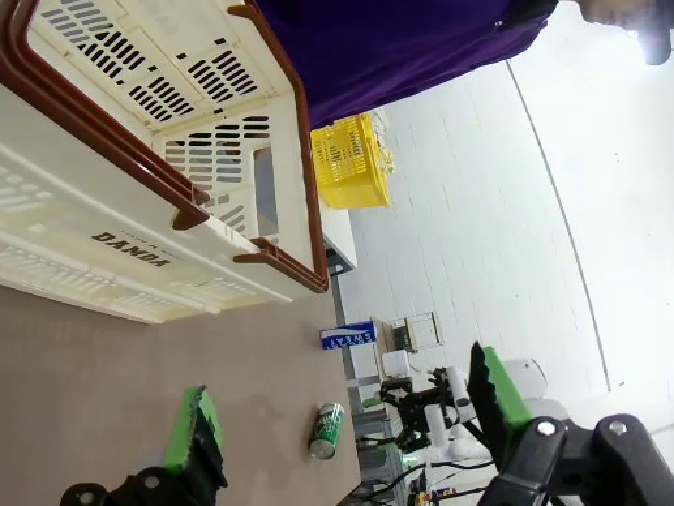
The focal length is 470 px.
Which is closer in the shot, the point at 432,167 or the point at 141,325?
the point at 141,325

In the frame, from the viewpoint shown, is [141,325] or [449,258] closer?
[141,325]

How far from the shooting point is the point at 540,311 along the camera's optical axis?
3715mm

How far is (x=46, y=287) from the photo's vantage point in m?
0.314

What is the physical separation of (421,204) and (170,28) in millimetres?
4124

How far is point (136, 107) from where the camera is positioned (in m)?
0.495

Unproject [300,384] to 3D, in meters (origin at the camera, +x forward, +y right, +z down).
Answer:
(0.852, -0.070, 0.244)

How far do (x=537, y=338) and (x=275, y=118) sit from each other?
372.3cm

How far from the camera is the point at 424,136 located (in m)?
4.524

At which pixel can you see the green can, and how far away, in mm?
(325, 429), 854 mm

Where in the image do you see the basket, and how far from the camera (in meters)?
(133, 145), 0.179 meters

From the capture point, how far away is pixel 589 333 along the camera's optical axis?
11.421ft

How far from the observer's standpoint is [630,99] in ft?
12.000

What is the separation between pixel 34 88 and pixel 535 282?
408.7 cm

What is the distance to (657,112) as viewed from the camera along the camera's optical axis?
11.521ft

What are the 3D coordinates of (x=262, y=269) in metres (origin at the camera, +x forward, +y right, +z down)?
(0.340, -0.054, 0.012)

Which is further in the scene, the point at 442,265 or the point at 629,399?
the point at 442,265

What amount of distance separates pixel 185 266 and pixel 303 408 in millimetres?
592

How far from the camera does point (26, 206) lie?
199mm
